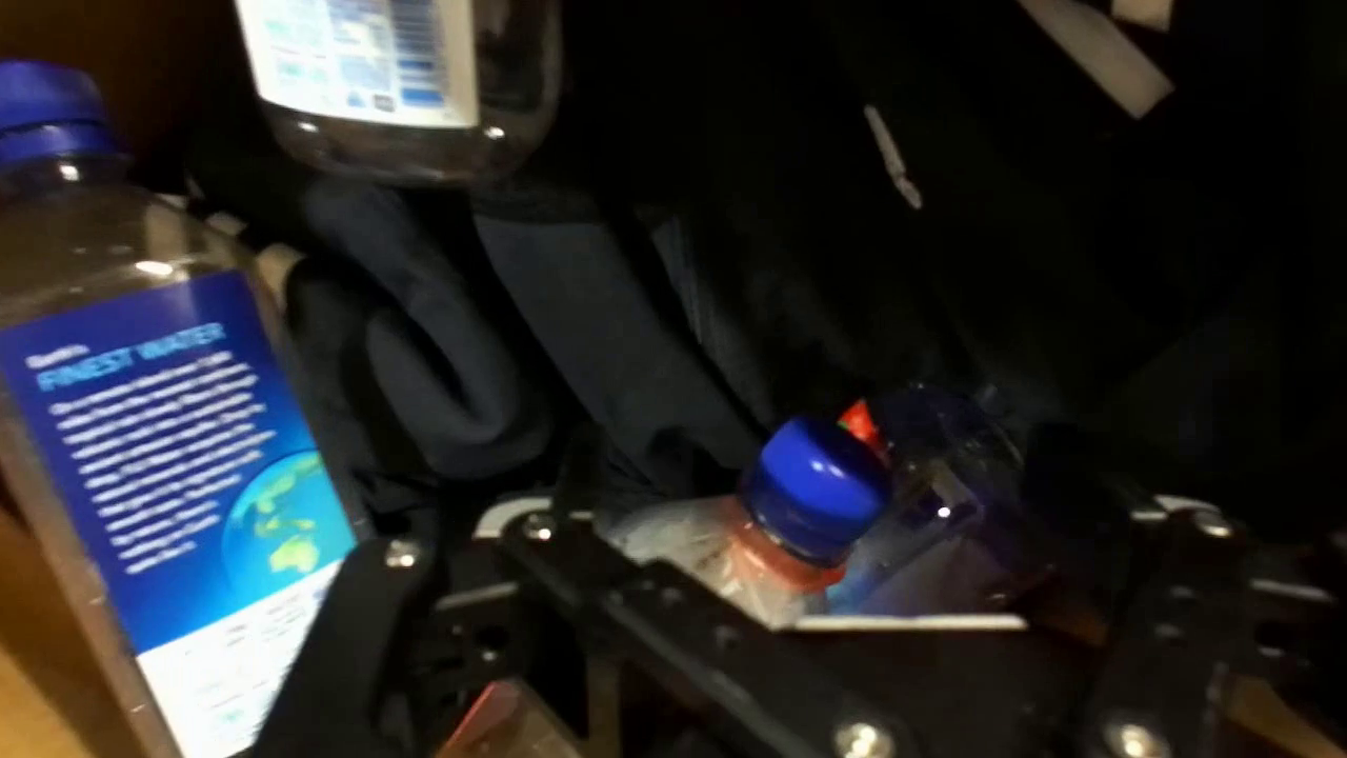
<question>To pick up the blue cap @ [816, 485], how wide is it across?
Options: 3.0 cm | 8.6 cm | 5.1 cm</question>
<answer>3.0 cm</answer>
<question>Depth estimate for the blue cap @ [816, 485], please.
Options: 9.1 cm | 17.7 cm | 34.3 cm | 4.7 cm</question>
<answer>17.7 cm</answer>
